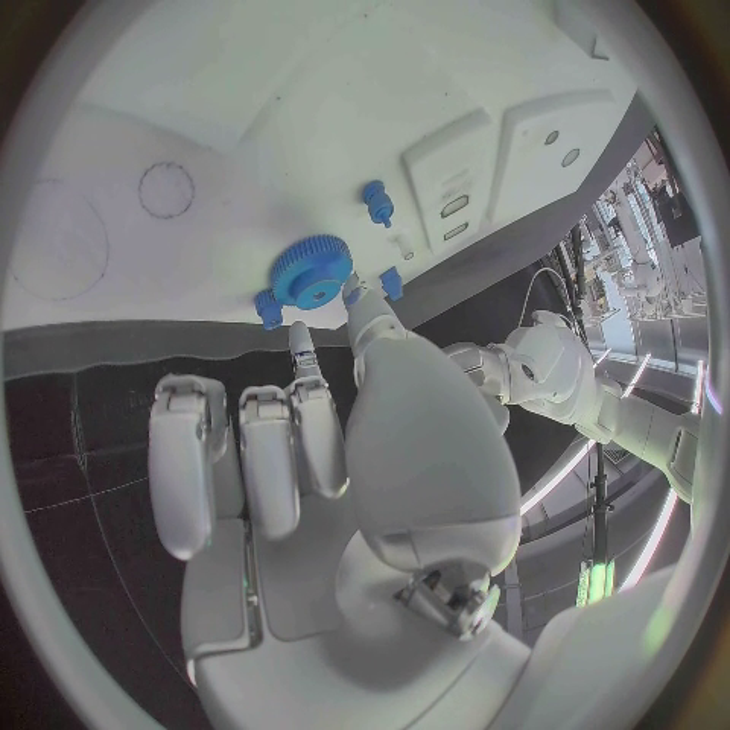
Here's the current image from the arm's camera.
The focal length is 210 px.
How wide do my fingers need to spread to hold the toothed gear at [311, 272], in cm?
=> 5.5 cm
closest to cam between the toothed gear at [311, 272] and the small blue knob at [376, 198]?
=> The small blue knob
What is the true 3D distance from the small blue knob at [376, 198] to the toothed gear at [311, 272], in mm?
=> 55 mm
